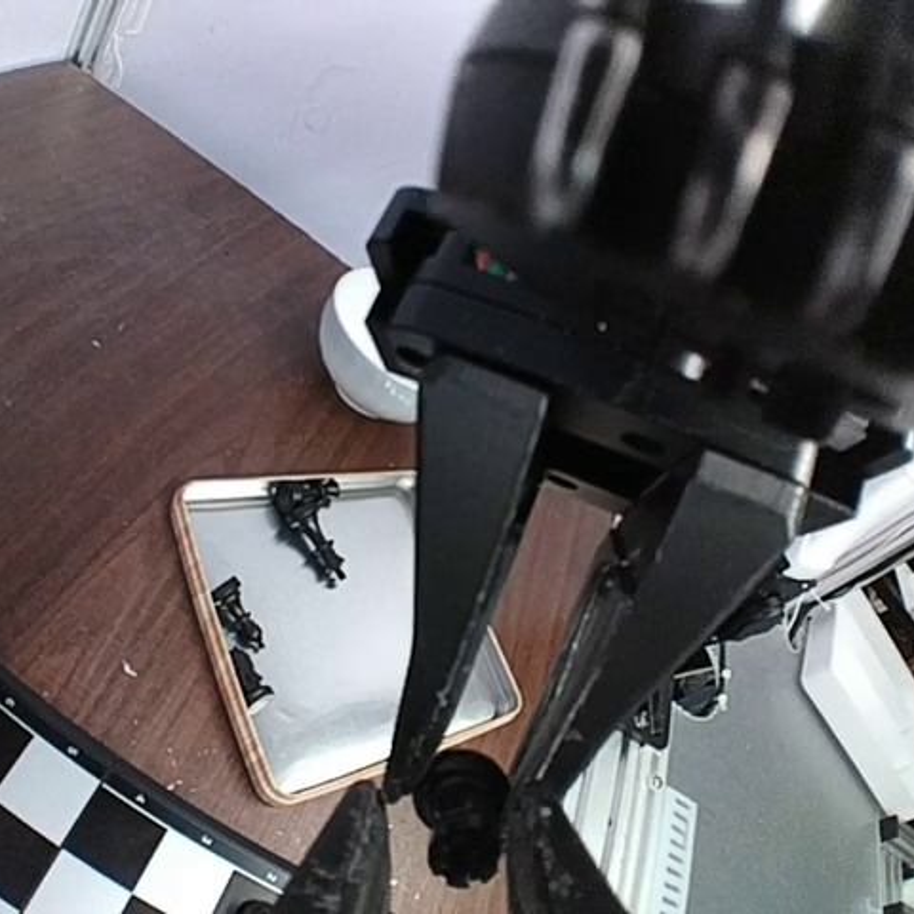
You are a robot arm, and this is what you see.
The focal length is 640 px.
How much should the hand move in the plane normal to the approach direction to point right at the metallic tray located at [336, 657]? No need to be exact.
left: 0.06 m / down: 0.13 m
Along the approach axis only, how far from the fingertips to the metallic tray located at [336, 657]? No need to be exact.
0.19 m
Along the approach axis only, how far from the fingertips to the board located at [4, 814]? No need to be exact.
0.05 m
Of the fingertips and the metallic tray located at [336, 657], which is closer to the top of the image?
the metallic tray located at [336, 657]
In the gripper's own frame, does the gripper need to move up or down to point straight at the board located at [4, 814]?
down
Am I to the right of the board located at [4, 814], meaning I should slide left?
yes
